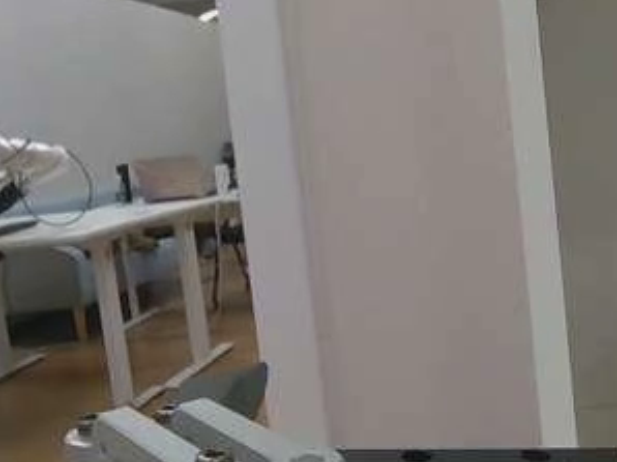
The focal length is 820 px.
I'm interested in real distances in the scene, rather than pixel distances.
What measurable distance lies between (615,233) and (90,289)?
407.8cm

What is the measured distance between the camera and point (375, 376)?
2.325 ft

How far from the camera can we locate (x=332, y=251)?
0.703 meters

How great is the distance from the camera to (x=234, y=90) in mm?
698

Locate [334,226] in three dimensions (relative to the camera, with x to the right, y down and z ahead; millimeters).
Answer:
(23, -4, 699)

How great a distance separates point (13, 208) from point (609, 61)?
305.5 centimetres

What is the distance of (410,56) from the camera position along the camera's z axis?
65.6 cm

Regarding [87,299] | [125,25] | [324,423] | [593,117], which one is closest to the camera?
[593,117]

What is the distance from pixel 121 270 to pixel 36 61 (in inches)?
56.36

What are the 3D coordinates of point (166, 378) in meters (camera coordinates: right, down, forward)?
(-0.590, 0.622, 3.601)

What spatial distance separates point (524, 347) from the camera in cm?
66.5

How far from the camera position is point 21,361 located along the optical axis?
418.3 cm

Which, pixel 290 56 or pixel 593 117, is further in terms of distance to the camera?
pixel 290 56

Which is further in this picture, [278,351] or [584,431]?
[278,351]

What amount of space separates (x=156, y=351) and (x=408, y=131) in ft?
11.801

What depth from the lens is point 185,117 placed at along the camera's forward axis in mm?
6592

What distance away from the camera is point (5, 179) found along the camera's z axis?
9.891 ft

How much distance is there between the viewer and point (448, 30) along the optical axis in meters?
0.644

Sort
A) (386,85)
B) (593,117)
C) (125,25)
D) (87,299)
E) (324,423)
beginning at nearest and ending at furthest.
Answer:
(593,117) → (386,85) → (324,423) → (87,299) → (125,25)

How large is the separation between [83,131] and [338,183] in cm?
501.0

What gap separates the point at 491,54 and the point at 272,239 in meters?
0.240

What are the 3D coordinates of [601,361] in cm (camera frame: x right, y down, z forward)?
(23.5, 10.6, 63.7)

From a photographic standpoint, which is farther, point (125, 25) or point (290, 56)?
point (125, 25)
